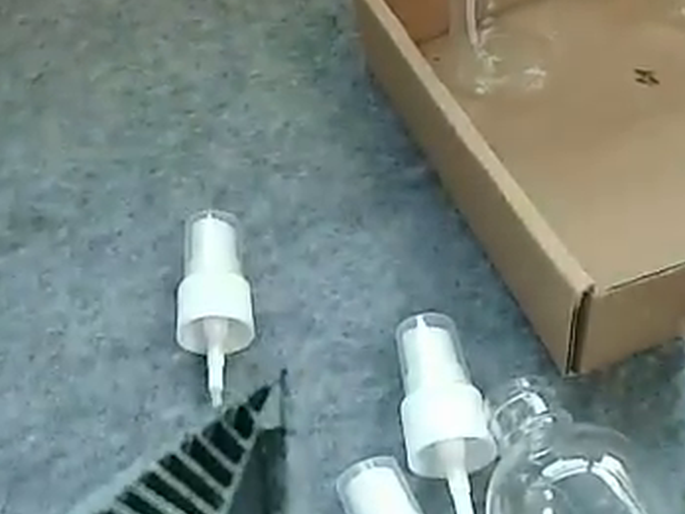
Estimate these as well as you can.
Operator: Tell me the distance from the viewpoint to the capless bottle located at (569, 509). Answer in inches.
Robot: About 9 in
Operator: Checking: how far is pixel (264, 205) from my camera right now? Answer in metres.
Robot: About 0.30 m
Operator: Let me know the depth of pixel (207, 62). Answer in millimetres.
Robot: About 349 mm
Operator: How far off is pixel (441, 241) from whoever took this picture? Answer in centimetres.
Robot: About 28 cm
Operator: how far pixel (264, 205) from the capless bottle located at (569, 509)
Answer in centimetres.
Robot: About 14 cm
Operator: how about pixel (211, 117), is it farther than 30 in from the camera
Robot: No
